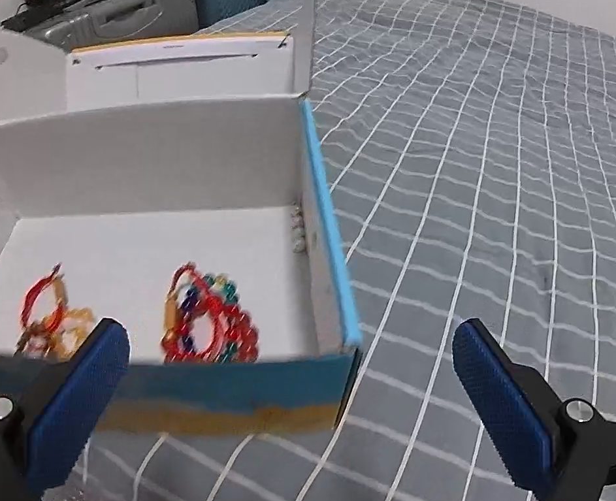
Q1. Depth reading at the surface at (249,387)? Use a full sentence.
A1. The camera sees the surface at (249,387) at a depth of 178 millimeters.

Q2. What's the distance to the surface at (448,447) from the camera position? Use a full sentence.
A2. The camera sees the surface at (448,447) at a depth of 234 millimeters.

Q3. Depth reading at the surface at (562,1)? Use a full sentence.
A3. Seen from the camera, the surface at (562,1) lies at a depth of 812 millimeters.

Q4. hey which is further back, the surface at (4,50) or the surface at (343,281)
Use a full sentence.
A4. In terms of distance to the camera, between the surface at (4,50) and the surface at (343,281) the larger belongs to the surface at (4,50).

